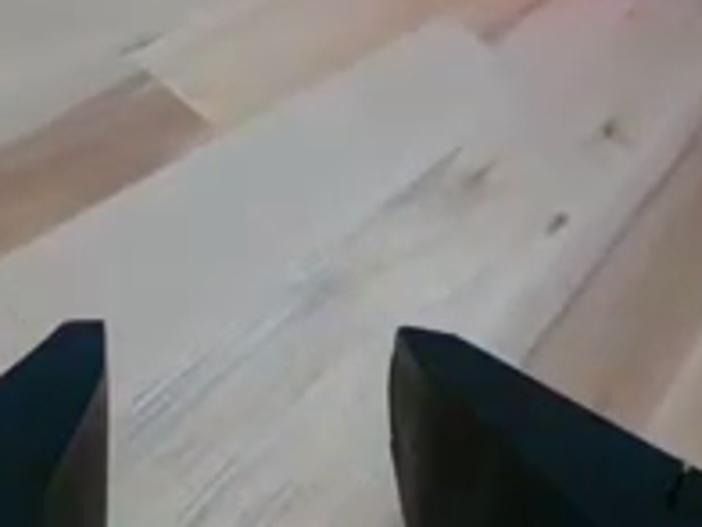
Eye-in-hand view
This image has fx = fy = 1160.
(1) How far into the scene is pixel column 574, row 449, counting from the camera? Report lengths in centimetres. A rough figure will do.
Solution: Looks like 8 centimetres.
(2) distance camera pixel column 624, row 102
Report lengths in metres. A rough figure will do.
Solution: Roughly 0.45 metres from the viewpoint.
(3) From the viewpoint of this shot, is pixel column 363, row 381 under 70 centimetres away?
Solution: Yes.
